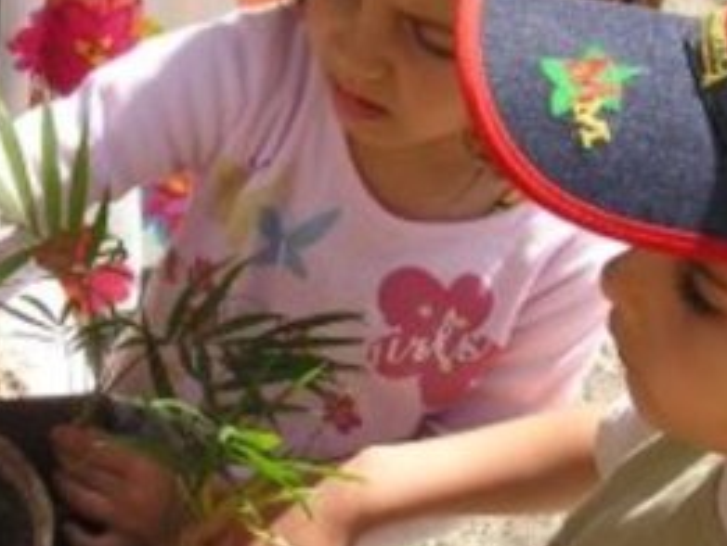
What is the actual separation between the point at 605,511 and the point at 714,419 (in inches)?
8.6

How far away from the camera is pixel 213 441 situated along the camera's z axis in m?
1.06

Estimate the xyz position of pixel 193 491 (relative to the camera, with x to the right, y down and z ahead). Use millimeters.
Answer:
(-96, 124, 1069)

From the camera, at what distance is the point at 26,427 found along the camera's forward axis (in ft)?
3.62

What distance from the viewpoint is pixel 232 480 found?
1089mm

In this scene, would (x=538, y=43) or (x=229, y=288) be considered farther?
(x=229, y=288)

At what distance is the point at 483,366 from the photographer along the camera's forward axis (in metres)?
1.32

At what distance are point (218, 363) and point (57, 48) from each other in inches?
21.9

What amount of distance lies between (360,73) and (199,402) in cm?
22

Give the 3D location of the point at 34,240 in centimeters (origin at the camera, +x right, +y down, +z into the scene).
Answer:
(-19, -2, 110)

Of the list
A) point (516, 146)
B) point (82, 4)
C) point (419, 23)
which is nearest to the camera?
point (516, 146)

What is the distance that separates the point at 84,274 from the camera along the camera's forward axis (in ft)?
3.62

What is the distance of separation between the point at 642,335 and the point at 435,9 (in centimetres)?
28

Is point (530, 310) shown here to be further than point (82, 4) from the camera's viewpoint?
No

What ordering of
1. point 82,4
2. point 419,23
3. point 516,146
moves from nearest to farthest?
point 516,146, point 419,23, point 82,4

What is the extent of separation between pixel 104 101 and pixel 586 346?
383 millimetres

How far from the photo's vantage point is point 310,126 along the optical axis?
4.13 feet

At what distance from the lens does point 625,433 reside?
1.19 meters

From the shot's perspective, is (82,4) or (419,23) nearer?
(419,23)

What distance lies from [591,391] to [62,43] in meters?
1.03

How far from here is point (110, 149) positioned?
1.21 meters

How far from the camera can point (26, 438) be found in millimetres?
1099

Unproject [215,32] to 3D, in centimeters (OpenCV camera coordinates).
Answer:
(-10, -16, 126)
